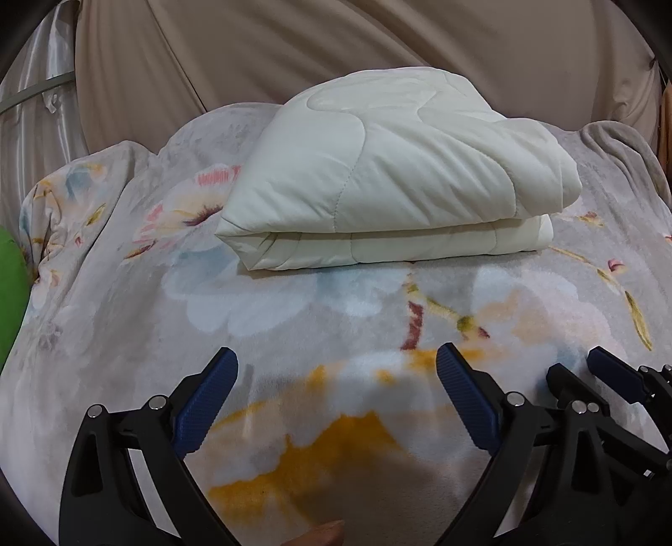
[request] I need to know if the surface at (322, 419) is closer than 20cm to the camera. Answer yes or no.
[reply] Yes.
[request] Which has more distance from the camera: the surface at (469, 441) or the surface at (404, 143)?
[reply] The surface at (404, 143).
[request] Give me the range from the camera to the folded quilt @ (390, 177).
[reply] 12.4cm.
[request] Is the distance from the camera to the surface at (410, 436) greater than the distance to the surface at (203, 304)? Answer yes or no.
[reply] No.
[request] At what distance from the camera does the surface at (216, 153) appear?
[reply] 37.7cm.
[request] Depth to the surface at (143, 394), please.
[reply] 12.2cm.
